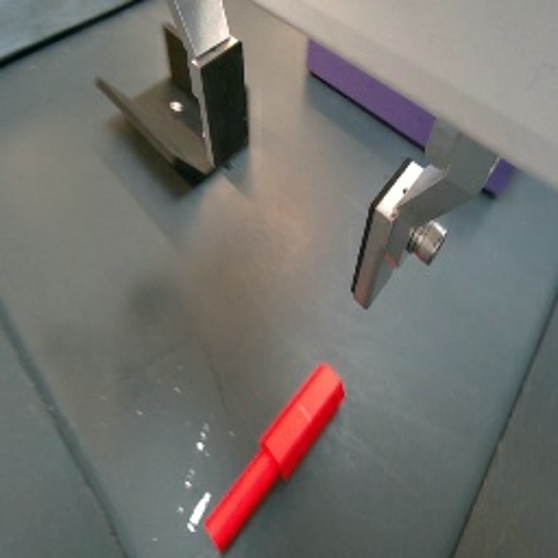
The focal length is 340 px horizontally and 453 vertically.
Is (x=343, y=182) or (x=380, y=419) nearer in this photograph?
(x=380, y=419)

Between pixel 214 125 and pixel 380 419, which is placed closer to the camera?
pixel 214 125

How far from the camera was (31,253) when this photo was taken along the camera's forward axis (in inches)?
10.70

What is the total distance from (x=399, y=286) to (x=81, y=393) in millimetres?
239

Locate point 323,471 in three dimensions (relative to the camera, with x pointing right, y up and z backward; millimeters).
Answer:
(31, -89, -208)

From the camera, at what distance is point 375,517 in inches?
7.79

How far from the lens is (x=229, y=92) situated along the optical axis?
166 mm

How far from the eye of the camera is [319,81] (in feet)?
1.283

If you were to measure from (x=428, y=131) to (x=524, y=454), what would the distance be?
0.745 ft

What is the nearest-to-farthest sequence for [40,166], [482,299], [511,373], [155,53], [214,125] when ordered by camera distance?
[214,125]
[511,373]
[482,299]
[40,166]
[155,53]

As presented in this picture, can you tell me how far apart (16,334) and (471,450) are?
317 millimetres

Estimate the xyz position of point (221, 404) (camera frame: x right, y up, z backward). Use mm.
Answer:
(-34, -62, -224)

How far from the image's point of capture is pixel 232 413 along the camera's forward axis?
22.2 centimetres

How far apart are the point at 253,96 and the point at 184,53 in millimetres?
80

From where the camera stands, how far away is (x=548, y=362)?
0.753 ft

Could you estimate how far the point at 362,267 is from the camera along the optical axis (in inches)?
4.87

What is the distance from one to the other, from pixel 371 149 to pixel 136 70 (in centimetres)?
27.4

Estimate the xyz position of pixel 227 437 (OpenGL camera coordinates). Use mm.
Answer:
(-29, -75, -215)

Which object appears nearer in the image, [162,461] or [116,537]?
[116,537]

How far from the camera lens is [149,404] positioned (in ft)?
0.730

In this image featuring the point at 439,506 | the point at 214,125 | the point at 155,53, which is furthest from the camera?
the point at 155,53

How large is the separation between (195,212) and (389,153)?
0.196 meters

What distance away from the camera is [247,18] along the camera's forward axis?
1.480 feet
